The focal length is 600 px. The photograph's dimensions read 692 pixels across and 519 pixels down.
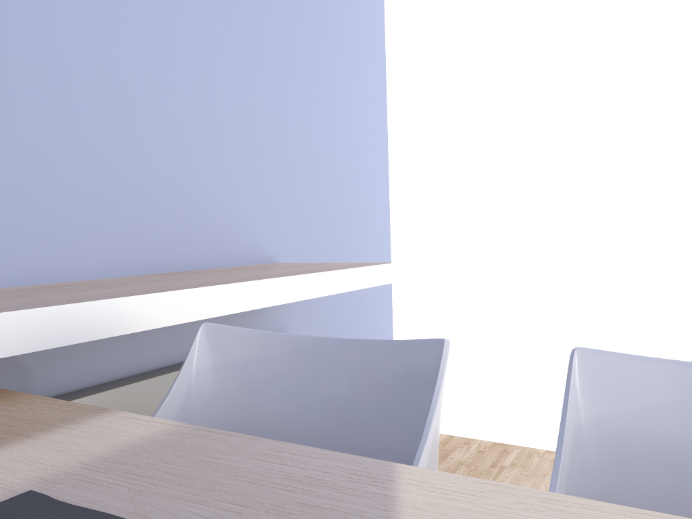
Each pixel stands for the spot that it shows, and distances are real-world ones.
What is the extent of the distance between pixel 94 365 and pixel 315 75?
54.1 inches

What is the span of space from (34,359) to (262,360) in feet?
2.17

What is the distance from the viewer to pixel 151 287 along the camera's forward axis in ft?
3.82

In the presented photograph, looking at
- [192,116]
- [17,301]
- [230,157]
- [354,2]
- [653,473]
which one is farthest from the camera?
[354,2]

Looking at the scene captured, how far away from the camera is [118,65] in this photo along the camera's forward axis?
153cm

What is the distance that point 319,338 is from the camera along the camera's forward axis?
95 cm

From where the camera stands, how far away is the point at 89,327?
928 mm

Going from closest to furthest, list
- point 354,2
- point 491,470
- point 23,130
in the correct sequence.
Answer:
point 23,130, point 491,470, point 354,2

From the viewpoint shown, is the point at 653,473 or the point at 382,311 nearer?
the point at 653,473

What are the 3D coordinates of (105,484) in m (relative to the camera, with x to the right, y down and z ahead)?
(-0.21, 0.20, 0.53)

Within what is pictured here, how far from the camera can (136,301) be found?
1004 mm

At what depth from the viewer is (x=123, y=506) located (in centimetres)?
48

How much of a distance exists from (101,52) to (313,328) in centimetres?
121

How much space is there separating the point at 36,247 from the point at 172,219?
407mm

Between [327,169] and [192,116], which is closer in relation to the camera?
[192,116]

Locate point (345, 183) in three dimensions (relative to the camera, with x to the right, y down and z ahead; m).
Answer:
(0.00, -0.32, 2.49)

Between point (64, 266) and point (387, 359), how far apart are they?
0.90 meters

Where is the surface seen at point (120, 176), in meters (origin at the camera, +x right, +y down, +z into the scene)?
(-0.57, -0.21, 1.53)

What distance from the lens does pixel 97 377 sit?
1.47m

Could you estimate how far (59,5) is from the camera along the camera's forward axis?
4.55ft

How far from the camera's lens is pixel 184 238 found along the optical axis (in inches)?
67.5

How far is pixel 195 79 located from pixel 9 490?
1442 millimetres

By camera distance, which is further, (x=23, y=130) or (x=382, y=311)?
(x=382, y=311)
